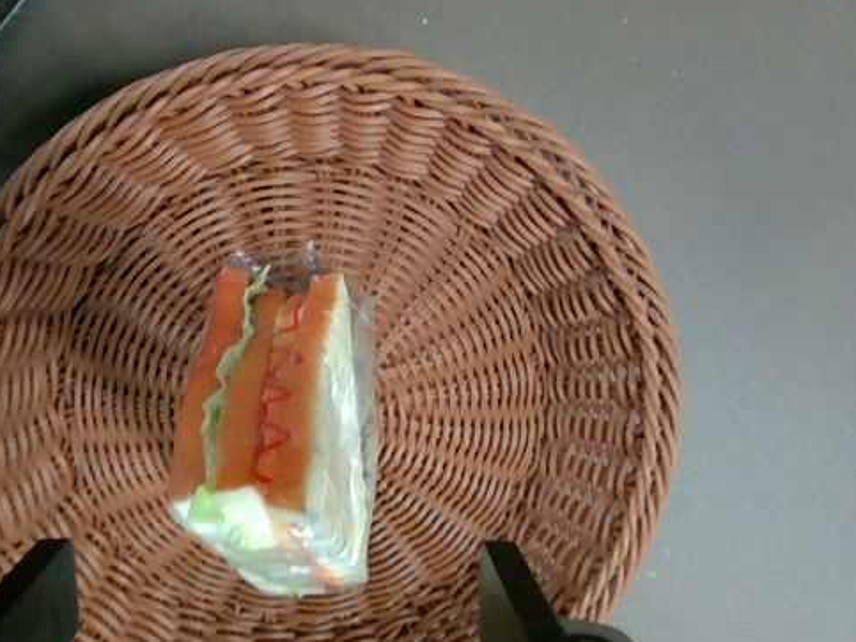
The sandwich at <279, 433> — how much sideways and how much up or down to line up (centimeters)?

The move is 0.4 cm to the left and 1.7 cm up.

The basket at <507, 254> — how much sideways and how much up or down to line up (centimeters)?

The move is 8.9 cm to the right and 6.3 cm up.

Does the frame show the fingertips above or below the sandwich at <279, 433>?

In the frame, the fingertips are below the sandwich at <279, 433>.

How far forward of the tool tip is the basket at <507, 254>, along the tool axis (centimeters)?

14.9 cm ahead.

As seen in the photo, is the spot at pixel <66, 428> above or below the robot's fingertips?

In the photo, the spot at pixel <66, 428> is above the robot's fingertips.

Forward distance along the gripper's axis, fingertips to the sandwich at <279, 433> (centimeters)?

About 4.0 cm along the axis.

